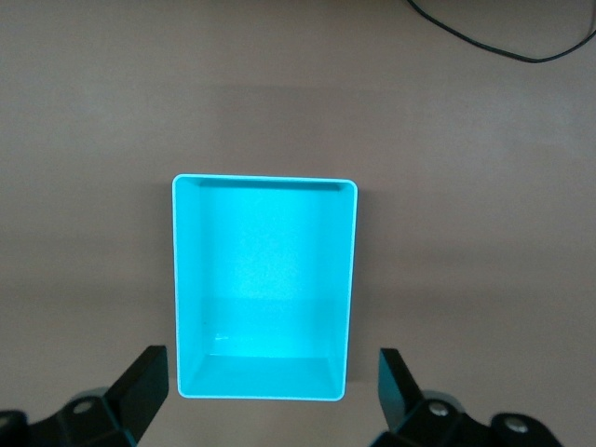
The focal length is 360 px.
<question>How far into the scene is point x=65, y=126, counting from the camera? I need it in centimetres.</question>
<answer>It's 54 cm away.</answer>
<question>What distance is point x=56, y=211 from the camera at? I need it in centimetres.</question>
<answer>Close to 56 cm.</answer>
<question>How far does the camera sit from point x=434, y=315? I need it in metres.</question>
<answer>It's roughly 0.60 m from the lens.</answer>
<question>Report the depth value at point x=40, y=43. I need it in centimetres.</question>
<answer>Looks like 52 cm.</answer>
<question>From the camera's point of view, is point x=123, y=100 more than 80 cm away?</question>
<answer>no</answer>
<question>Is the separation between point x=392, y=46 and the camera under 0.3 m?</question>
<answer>no</answer>
